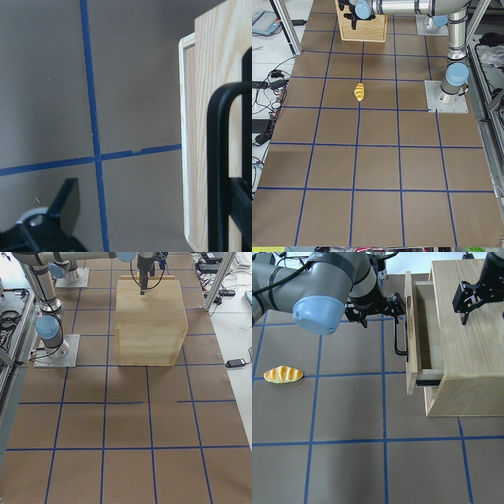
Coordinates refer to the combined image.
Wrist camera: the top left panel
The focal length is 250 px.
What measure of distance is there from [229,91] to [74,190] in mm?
102

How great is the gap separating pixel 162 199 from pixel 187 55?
0.740ft

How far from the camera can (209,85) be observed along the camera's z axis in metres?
0.24

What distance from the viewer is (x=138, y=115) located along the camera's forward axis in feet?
1.20

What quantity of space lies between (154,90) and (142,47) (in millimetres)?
64

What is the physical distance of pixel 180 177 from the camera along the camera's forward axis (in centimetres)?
39.6

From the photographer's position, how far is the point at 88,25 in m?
0.34

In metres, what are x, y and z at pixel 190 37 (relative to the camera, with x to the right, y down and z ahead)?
(0.087, -0.121, 0.330)

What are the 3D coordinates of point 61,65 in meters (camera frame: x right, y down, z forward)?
(-0.088, -0.082, 0.335)

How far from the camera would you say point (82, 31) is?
1.096ft

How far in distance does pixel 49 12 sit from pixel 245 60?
0.26m

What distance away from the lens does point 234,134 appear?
186 millimetres

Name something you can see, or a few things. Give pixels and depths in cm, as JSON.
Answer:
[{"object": "handle bar", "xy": [219, 157], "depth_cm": 13.4}]

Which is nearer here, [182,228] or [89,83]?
[89,83]

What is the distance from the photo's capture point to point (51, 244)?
8.2 cm

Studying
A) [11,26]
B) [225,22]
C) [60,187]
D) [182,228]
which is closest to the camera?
[225,22]

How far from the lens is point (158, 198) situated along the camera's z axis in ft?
1.29

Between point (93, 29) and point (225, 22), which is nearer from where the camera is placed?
point (225, 22)
